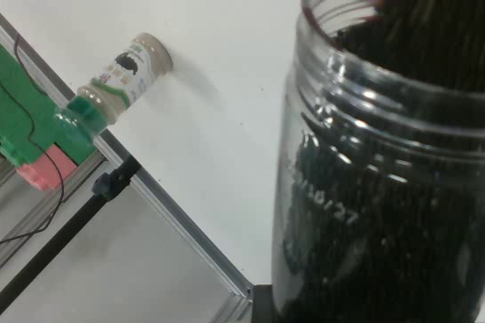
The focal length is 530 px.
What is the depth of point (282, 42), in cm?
35.9
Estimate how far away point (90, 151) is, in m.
2.637
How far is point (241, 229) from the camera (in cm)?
68.5
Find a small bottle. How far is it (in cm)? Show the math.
Location: (101, 101)
Endpoints: (67, 132), (163, 46)
Apparent size = sqrt((163 - 67)**2 + (132 - 46)**2) = 129 px
True size ~ 10.7 cm
Depth = focal length * true size / apparent size = 530 * 10.7 / 129 = 44.0 cm
